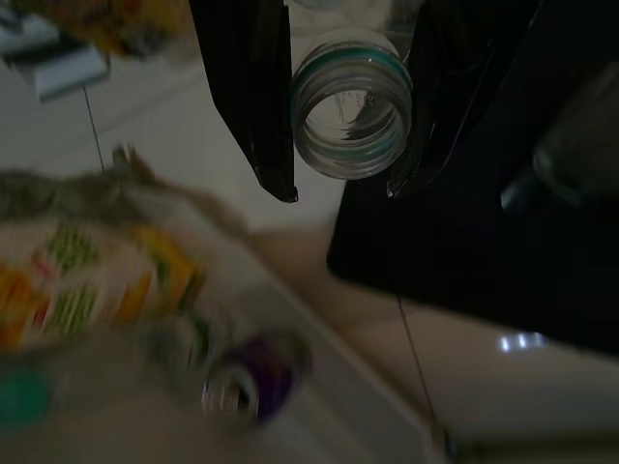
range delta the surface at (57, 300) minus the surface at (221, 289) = -14 cm
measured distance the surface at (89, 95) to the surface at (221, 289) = 82 cm
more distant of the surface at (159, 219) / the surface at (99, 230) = the surface at (159, 219)
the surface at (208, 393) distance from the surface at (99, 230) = 17 cm
